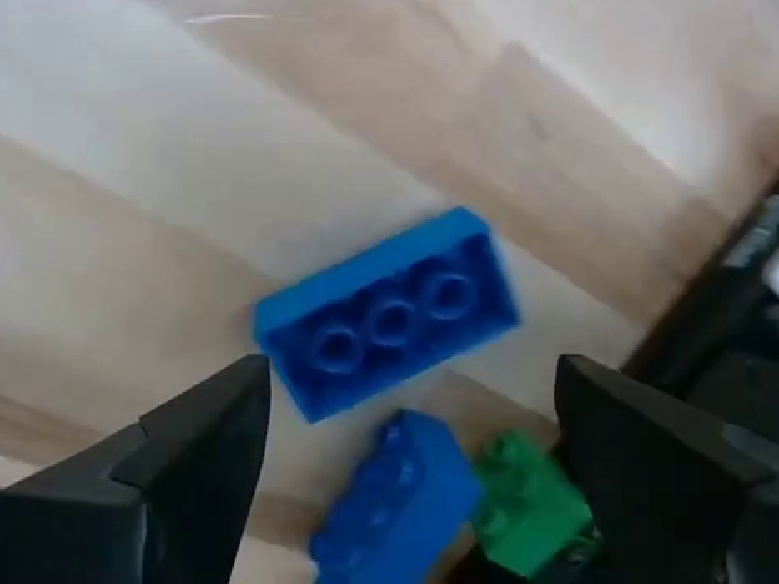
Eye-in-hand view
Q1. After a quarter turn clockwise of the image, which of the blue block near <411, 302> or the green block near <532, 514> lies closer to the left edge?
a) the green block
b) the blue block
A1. a)

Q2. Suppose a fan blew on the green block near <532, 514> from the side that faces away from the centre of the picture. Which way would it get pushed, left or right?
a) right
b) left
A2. b)

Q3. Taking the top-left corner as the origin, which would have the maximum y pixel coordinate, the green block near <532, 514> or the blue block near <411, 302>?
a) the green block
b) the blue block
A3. a)

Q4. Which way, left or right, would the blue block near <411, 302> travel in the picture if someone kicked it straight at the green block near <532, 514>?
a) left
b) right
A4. b)

